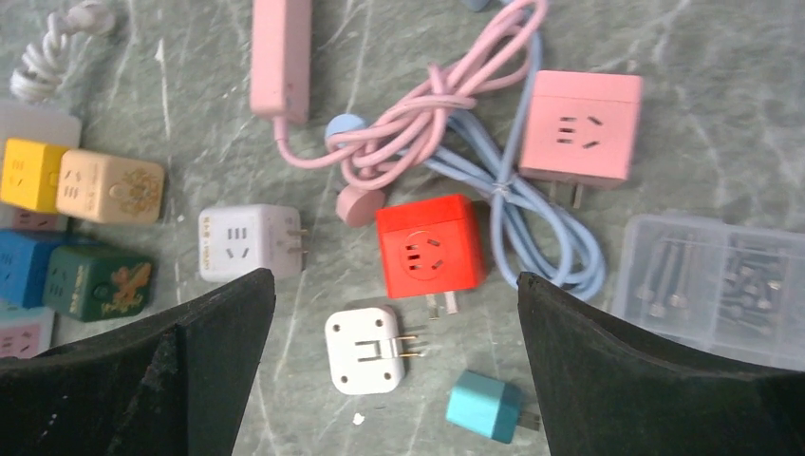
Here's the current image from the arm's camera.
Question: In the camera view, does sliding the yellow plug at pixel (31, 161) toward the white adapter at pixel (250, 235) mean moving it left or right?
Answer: right

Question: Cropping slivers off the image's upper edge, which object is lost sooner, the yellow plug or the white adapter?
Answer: the yellow plug

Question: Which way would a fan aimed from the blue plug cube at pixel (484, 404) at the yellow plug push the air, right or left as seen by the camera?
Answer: left

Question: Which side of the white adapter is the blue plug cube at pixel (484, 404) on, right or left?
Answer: right

